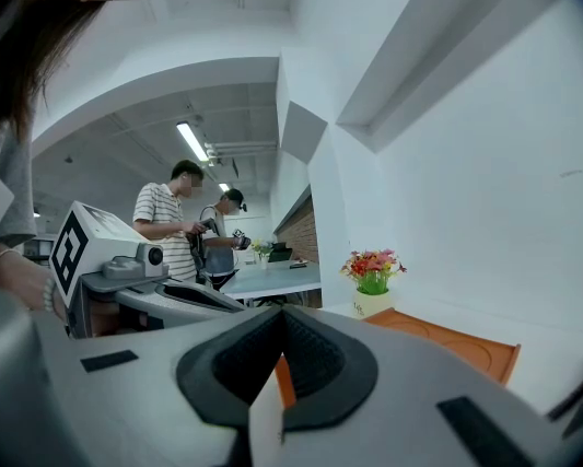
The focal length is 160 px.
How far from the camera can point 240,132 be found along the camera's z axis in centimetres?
275.1

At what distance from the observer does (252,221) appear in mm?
5138

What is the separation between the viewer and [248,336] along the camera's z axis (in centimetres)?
6.7

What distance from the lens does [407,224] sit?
0.523m

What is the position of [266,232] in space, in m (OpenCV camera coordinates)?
(-0.793, -0.032, 5.174)

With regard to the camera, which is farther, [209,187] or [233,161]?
[209,187]

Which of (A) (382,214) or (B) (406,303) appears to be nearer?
(B) (406,303)

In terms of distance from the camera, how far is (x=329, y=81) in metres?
0.569

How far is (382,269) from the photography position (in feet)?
1.283

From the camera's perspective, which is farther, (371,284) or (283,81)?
(283,81)

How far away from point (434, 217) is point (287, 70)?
3.027ft

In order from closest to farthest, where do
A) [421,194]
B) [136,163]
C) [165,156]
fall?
1. [421,194]
2. [136,163]
3. [165,156]

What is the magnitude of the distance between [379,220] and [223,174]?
14.067 ft

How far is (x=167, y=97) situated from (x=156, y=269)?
3009 millimetres

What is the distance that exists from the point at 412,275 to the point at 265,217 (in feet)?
16.047

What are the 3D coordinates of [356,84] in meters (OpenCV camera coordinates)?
(0.226, -0.498, 0.421)

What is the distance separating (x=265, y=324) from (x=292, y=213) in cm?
243.4

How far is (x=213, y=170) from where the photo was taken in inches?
145.05

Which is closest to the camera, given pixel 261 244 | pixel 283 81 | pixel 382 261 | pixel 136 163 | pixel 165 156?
pixel 382 261

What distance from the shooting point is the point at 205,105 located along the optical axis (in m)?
1.930

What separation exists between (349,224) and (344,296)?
1.038 feet

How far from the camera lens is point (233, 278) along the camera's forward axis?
1316 mm

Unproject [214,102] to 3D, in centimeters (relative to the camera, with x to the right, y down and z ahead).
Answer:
(-113.4, -196.9, 191.6)
